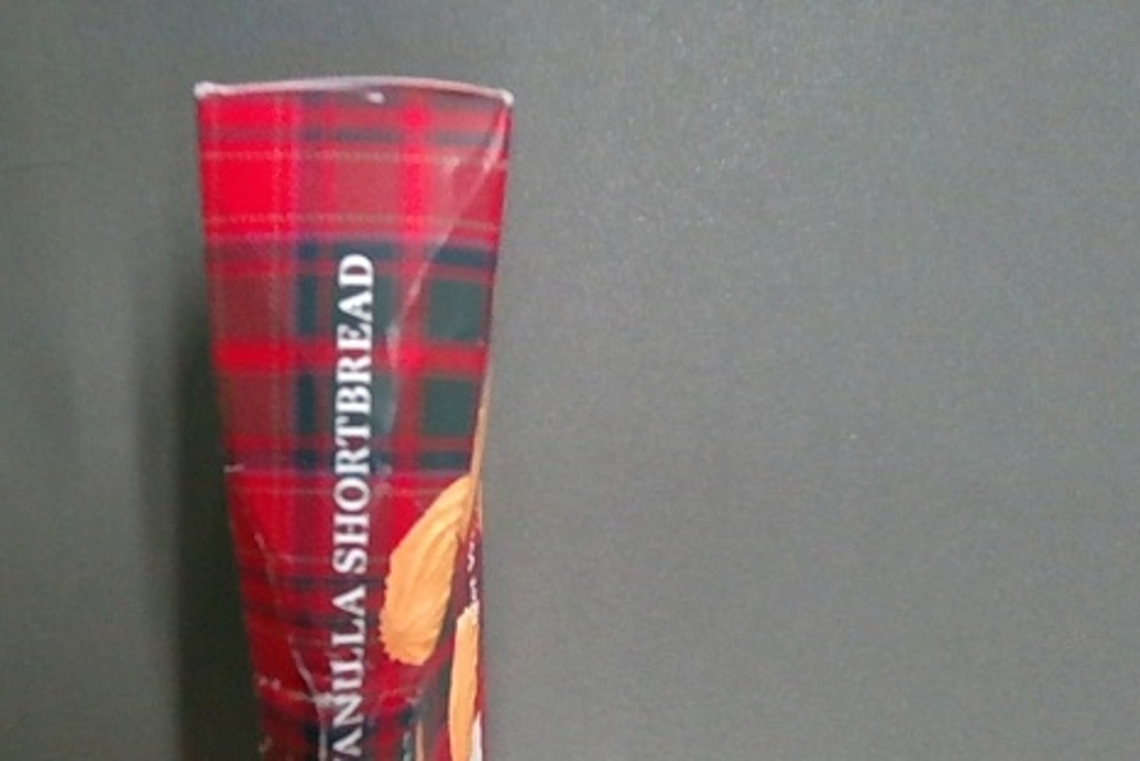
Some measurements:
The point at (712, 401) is 0 millimetres above the table.
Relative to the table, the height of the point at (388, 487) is 108 millimetres.
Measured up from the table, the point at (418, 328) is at 106 millimetres.
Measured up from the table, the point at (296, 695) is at 109 millimetres.
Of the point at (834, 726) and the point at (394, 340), the point at (834, 726) is lower.
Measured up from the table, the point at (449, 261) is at 103 millimetres.
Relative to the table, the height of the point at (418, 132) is 103 millimetres.
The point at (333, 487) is 109 millimetres above the table.
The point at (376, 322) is 107 millimetres above the table.
